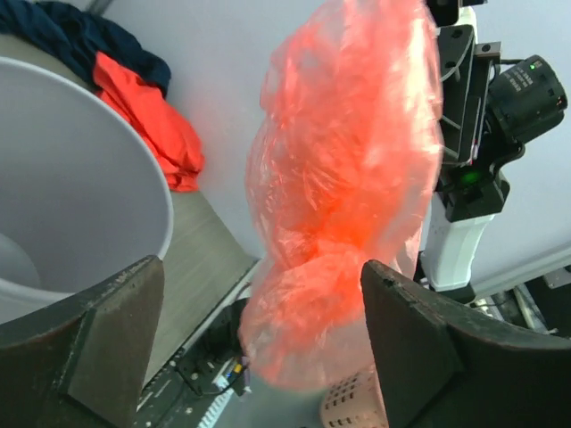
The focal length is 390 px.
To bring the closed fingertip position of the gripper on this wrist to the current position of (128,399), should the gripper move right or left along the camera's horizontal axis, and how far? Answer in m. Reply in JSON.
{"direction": "left", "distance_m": 0.036}

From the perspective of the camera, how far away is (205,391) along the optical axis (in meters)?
0.652

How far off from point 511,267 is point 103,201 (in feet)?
2.546

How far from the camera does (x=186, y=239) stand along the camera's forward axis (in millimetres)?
818

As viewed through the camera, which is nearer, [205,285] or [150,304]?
[150,304]

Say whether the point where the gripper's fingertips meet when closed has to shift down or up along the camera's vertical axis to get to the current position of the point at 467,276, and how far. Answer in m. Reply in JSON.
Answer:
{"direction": "down", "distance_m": 0.070}

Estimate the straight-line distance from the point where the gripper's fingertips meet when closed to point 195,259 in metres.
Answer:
0.689

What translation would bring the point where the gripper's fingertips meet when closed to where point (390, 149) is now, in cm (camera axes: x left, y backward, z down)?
(-5.7, -3.0, -4.8)

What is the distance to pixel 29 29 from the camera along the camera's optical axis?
71.2 cm

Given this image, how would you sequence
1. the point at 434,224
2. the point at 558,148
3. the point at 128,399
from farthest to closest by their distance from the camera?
the point at 558,148
the point at 434,224
the point at 128,399

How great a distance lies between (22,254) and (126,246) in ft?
0.741

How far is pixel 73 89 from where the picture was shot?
0.390 metres

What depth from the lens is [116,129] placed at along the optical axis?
427 millimetres

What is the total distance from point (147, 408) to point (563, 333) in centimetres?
87.9

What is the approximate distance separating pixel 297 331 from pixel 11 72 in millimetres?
355

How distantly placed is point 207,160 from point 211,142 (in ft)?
0.159

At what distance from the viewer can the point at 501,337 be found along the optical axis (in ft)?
0.231

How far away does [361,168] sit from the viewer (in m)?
0.187

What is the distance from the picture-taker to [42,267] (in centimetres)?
54.1

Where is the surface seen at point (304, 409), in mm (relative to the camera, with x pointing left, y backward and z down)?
(-41, -840, 429)

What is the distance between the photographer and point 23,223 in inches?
20.06

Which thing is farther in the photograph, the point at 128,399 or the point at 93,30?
the point at 93,30

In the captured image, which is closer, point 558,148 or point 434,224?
point 434,224

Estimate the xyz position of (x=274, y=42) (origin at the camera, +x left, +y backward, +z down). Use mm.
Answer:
(24, -811, -362)

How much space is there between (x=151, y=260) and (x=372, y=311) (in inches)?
3.10

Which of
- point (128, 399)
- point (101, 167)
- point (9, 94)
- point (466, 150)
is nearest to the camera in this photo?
point (128, 399)

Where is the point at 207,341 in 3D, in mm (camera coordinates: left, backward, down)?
(145, -705, 235)
